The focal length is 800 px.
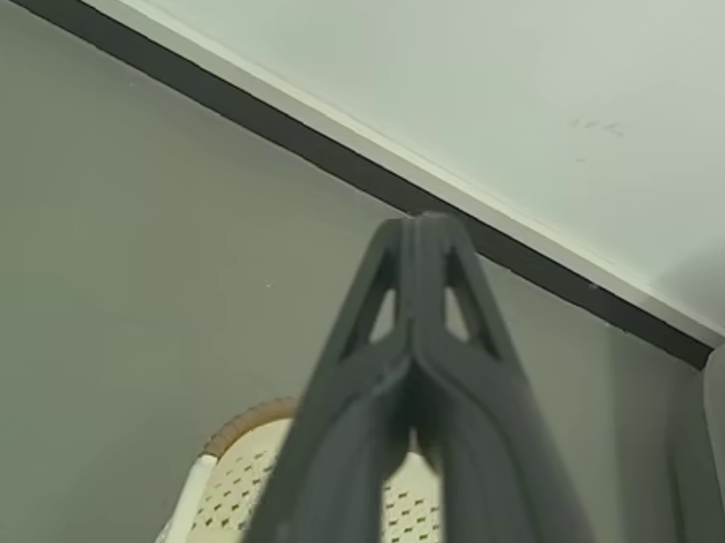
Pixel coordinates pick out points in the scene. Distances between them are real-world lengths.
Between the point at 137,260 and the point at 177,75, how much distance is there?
20.2cm

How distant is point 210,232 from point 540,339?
36.3cm

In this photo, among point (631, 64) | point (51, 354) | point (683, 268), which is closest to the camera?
point (51, 354)

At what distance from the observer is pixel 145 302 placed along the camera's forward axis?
0.615 m

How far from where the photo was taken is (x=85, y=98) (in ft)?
2.260

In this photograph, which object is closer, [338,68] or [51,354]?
[51,354]

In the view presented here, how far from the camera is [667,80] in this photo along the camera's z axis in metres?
0.661

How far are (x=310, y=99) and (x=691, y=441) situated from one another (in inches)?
19.21

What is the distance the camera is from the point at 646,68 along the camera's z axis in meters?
0.657

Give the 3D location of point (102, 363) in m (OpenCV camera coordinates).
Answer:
(-0.182, 0.065, 0.571)

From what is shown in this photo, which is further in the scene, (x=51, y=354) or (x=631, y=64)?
(x=631, y=64)

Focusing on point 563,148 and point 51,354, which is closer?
point 51,354

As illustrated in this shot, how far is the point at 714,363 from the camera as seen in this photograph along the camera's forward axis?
0.748m

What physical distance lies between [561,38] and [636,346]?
404 mm

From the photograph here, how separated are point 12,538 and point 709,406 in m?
0.589

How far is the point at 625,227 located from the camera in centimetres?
78.8

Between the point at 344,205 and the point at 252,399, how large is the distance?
0.812 ft

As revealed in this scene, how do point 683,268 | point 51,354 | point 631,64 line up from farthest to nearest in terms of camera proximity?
1. point 683,268
2. point 631,64
3. point 51,354

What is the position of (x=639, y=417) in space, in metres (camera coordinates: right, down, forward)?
(0.299, 0.157, 0.830)

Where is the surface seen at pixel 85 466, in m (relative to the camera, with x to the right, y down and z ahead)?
(-0.179, 0.126, 0.527)

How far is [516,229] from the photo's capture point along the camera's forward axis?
796 millimetres

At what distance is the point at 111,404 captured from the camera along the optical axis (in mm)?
559

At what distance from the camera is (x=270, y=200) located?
74.2 centimetres
